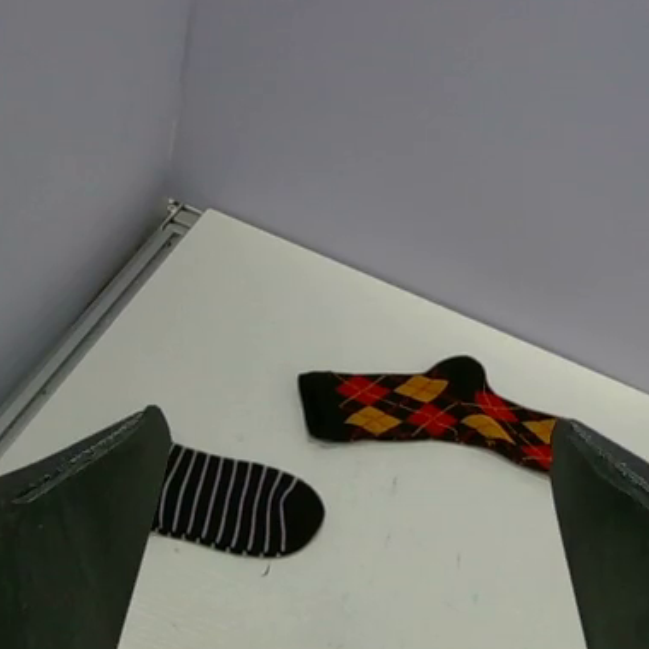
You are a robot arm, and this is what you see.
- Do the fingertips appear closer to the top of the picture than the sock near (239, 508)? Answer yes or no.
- yes
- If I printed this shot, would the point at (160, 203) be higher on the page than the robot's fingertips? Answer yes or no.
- yes
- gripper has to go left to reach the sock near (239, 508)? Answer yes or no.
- yes
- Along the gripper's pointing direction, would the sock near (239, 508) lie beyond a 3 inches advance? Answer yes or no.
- yes
